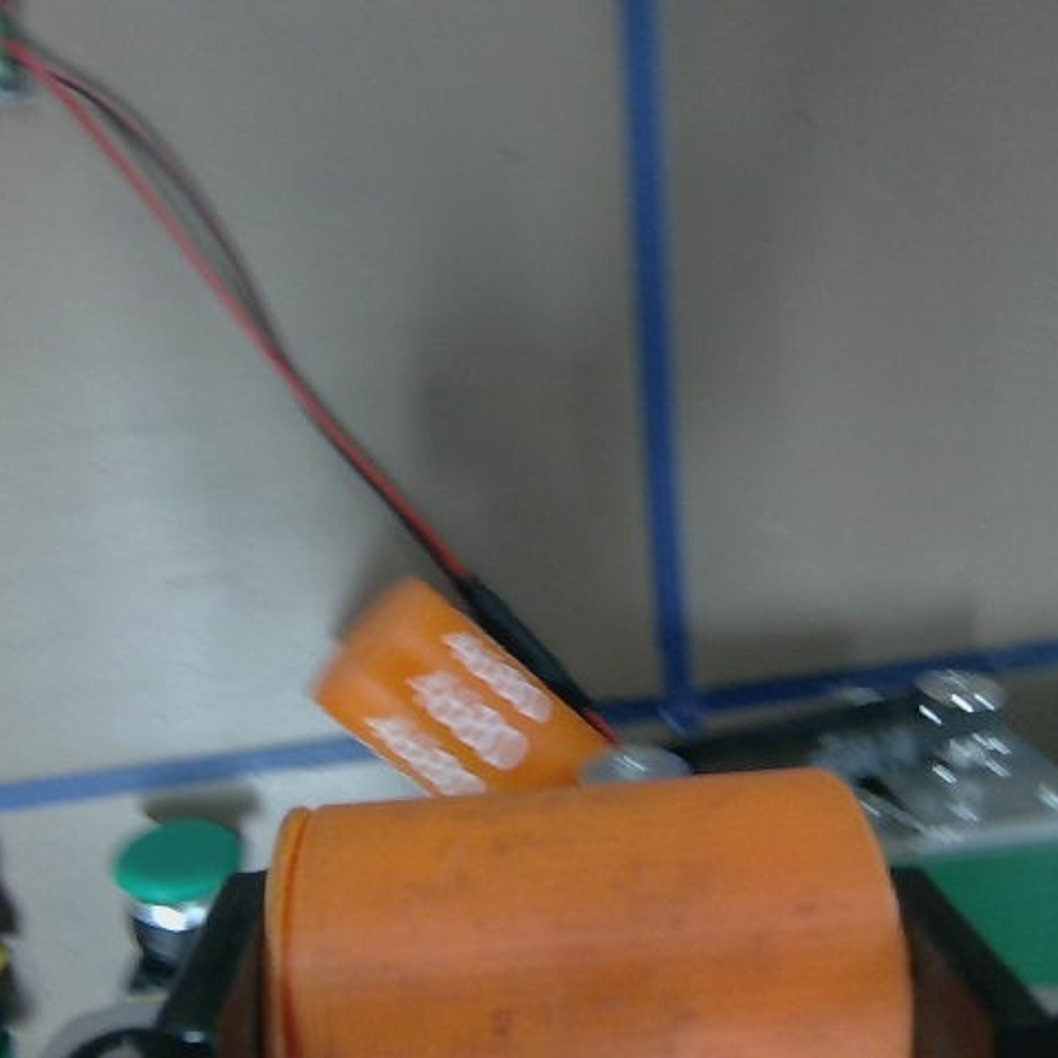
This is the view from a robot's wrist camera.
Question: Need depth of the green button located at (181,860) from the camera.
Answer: Its depth is about 30.6 cm.

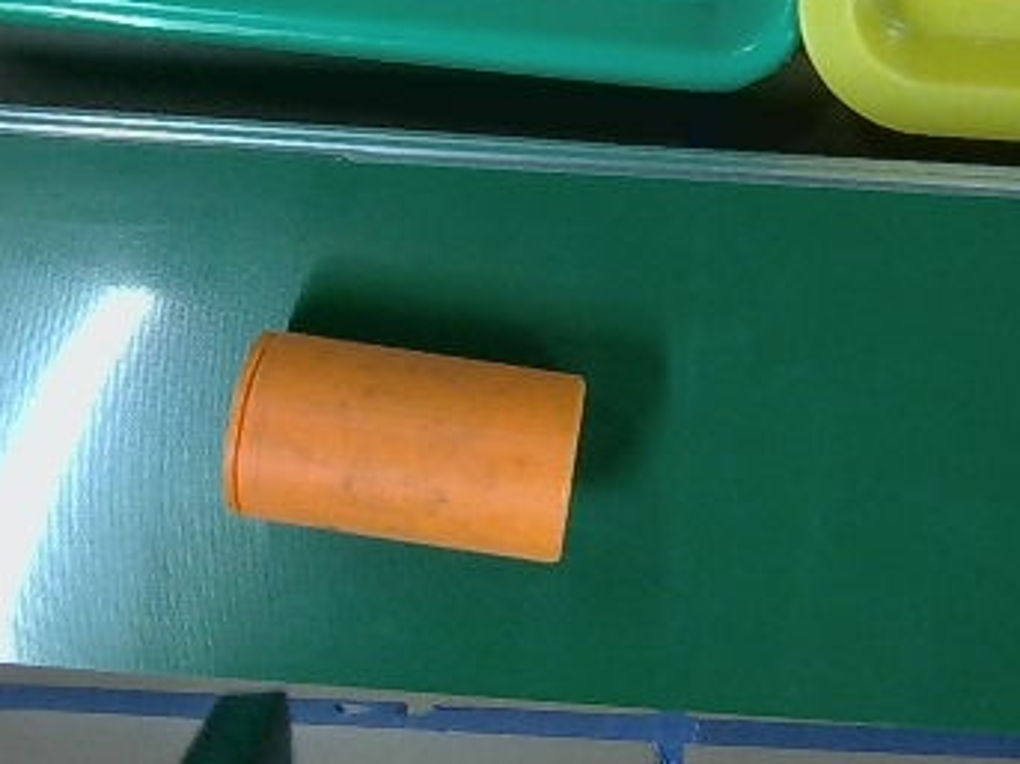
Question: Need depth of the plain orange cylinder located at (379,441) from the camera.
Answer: Its depth is about 31.8 cm.

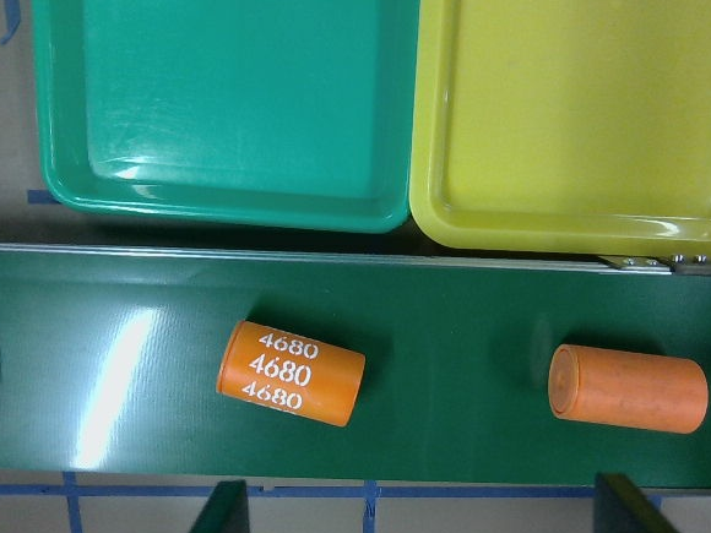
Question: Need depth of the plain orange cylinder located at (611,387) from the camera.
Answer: Its depth is about 34.0 cm.

